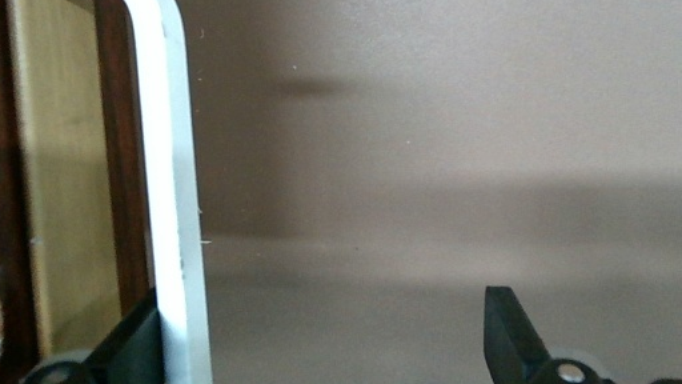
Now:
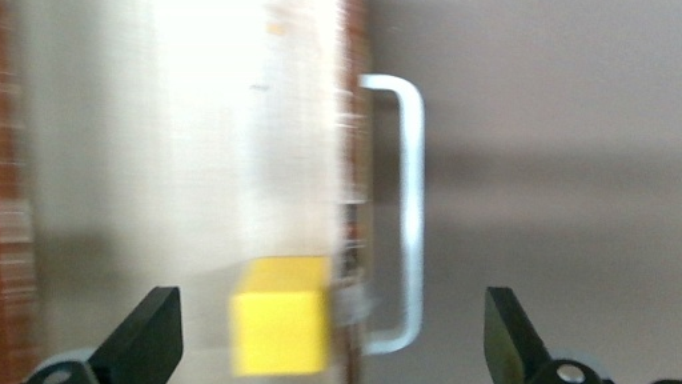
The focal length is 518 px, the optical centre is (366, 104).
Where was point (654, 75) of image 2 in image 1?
out of view
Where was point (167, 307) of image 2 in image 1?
on the gripper
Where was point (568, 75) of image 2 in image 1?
[638, 21]
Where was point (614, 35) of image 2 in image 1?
out of view
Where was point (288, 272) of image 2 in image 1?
out of view
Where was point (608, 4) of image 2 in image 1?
out of view
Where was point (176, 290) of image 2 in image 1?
on the gripper
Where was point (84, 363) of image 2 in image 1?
on the gripper
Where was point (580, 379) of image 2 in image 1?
on the gripper
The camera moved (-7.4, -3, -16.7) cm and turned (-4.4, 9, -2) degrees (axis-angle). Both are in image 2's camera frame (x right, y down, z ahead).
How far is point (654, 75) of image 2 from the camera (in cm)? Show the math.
Same point in image 1: out of view, so can't triangulate
Estimated depth ~ 41.5 cm
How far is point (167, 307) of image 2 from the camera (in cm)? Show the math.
Same point in image 1: it moves with the camera, so can't triangulate
Estimated depth ~ 14.1 cm
